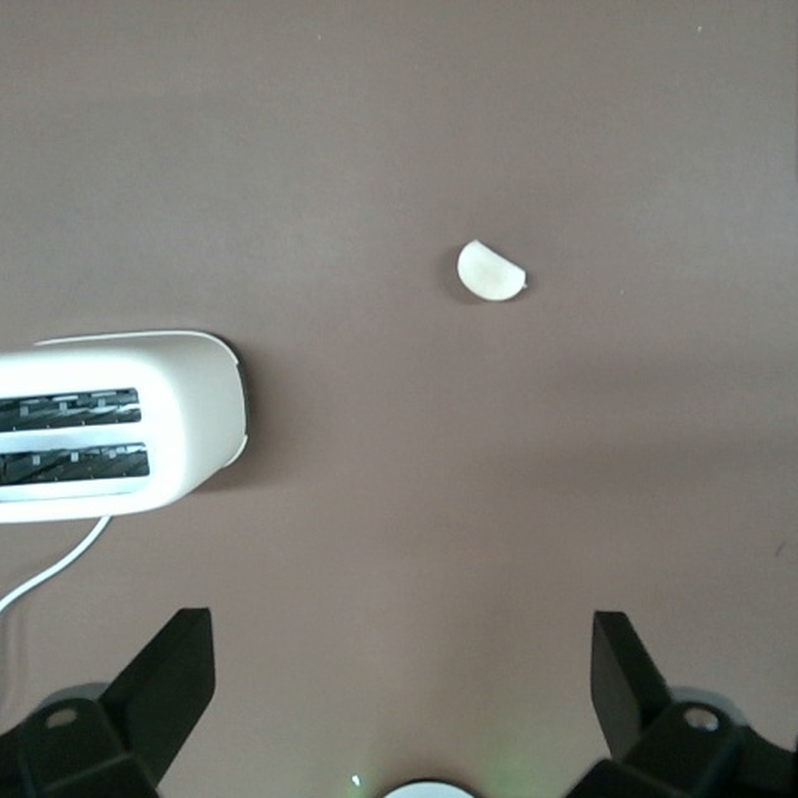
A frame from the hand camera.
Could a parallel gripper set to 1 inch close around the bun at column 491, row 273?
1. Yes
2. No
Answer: 2
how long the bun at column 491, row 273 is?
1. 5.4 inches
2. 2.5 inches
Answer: 2
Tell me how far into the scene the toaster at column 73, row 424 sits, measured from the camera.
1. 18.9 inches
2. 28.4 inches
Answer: 1
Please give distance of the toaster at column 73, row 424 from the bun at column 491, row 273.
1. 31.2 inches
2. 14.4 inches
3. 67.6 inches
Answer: 2
